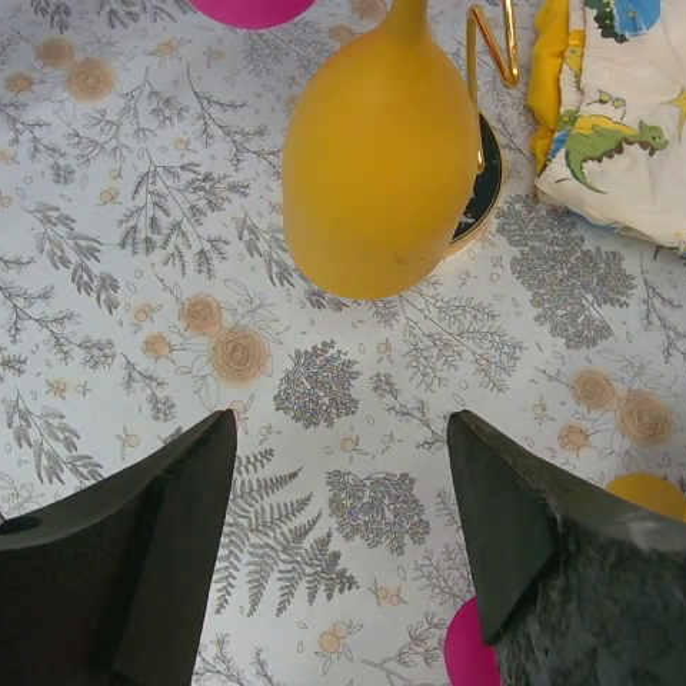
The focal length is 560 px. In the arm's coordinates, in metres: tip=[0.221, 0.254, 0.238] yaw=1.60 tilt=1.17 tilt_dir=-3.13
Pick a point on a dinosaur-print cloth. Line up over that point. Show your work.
Dinosaur-print cloth: at (665, 139)
Spot straight below the gripper: (333, 478)
Error right in the image: about 0.231 m
Error up in the image: about 0.227 m
Image right, in the arm's axes = (cos(yaw), sin(yaw)) = (cos(1.60), sin(1.60)) = (-0.029, 1.000)
Image up, in the arm's axes = (-sin(yaw), cos(yaw)) = (-1.000, -0.029)
Move = error right * image right + error up * image up = 0.231 * (-0.029, 1.000) + 0.227 * (-1.000, -0.029) = (-0.234, 0.224) m
New position = tip + move = (0.221, 0.254) + (-0.234, 0.224) = (-0.013, 0.478) m
Length of the move = sqrt((-0.234)^2 + 0.224^2) = 0.324 m
Already lined up (within 0.02 m)? 0.324 >= 0.02, so no
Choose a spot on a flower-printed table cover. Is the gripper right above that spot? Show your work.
Flower-printed table cover: at (93, 289)
Spot straight below the gripper: (333, 478)
Error right in the image: about -0.171 m
Error up in the image: about 0.130 m
Image right, in the arm's axes = (cos(yaw), sin(yaw)) = (cos(1.60), sin(1.60)) = (-0.029, 1.000)
Image up, in the arm's axes = (-sin(yaw), cos(yaw)) = (-1.000, -0.029)
Move = error right * image right + error up * image up = -0.171 * (-0.029, 1.000) + 0.130 * (-1.000, -0.029) = (-0.125, -0.175) m
New position = tip + move = (0.221, 0.254) + (-0.125, -0.175) = (0.096, 0.079) m
Length of the move = sqrt((-0.125)^2 + (-0.175)^2) = 0.215 m
Lined up (within 0.02 m)? 0.215 >= 0.02, so no
